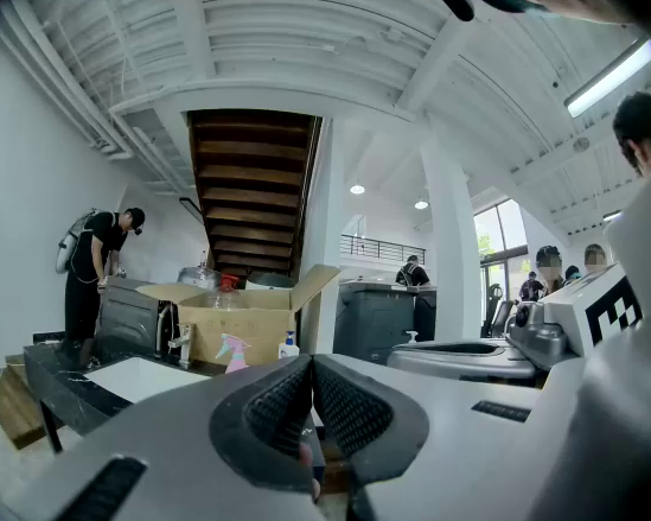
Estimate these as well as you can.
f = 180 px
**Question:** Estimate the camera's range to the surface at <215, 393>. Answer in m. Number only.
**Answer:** 0.05

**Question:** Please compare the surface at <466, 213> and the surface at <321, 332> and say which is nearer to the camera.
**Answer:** surface at <321, 332>

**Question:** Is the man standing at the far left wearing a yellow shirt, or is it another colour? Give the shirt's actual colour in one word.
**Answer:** black

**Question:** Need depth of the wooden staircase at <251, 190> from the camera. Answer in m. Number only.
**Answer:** 1.98

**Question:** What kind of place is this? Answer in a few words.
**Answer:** a white-walled indoor workspace

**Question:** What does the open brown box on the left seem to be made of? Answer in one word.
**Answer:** cardboard

